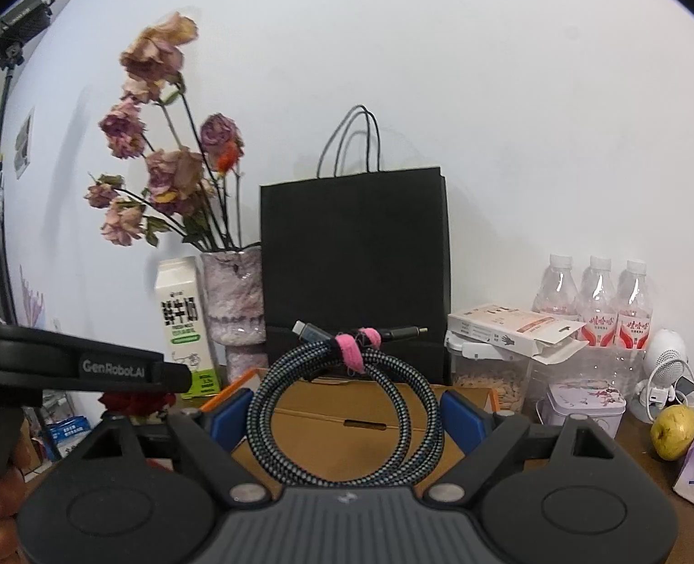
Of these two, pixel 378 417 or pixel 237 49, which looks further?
pixel 237 49

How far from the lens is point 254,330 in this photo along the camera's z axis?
492mm

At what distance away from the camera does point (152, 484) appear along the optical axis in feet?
0.160

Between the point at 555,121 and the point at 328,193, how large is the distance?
0.341 metres

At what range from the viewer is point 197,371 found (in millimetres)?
509

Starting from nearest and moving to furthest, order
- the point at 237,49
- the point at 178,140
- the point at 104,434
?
the point at 104,434 < the point at 237,49 < the point at 178,140

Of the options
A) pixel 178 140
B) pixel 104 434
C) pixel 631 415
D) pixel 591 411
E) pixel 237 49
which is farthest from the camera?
pixel 178 140

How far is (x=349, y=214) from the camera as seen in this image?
1.322ft

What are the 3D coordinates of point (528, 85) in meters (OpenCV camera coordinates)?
(0.257, -0.290, 0.375)

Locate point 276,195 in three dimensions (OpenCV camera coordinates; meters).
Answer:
(-0.095, -0.118, 0.442)

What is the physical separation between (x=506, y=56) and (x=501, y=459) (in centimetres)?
52.9

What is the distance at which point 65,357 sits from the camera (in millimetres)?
80

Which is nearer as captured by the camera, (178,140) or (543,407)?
(543,407)

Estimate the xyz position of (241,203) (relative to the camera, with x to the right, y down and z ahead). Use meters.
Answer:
(-0.193, -0.148, 0.591)

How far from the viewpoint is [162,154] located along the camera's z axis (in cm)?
37.0

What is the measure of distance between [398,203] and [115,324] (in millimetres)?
937

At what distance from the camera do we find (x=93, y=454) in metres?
0.060

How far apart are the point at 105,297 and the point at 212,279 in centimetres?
66.7

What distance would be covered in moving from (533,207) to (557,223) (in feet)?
0.137

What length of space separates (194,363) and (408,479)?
0.489 m

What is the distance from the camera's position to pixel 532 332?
0.322 metres

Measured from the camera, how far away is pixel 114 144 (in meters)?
0.426

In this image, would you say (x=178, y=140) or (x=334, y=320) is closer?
(x=334, y=320)
